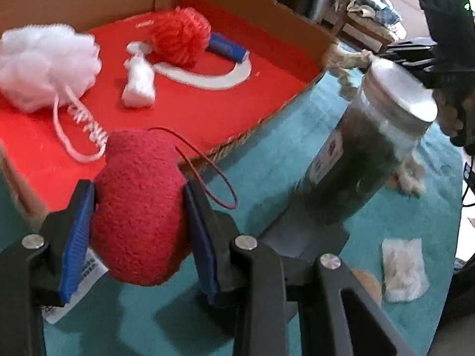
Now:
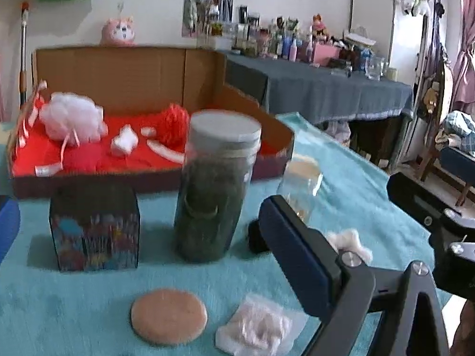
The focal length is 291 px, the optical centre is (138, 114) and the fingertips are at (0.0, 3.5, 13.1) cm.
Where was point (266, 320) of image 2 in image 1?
[406, 258]
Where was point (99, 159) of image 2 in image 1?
[118, 120]
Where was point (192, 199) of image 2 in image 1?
[366, 182]
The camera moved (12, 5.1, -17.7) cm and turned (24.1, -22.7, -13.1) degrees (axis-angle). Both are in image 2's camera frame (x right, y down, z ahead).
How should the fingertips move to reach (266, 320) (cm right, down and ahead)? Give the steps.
Match in image 1: (406, 258)
Lens distortion: too large to triangulate
Depth: about 15.8 cm
Right of the camera: about 9.4 cm
Down from the camera: about 15.1 cm
Offset = (right, down, depth) - fingertips = (9.4, 15.1, 15.8) - (0.0, 3.5, 13.1) = (9.4, 11.6, 2.7) cm
Between the fingers? no
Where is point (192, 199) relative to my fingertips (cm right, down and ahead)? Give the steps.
Match in image 1: (366, 182)
Lens distortion: too large to triangulate
Depth: about 21.7 cm
Right of the camera: about 4.2 cm
Down from the camera: about 6.6 cm
Offset = (right, down, depth) - fingertips = (4.2, 6.6, 21.7) - (0.0, 3.5, 13.1) = (4.2, 3.1, 8.6) cm
Between the fingers? no
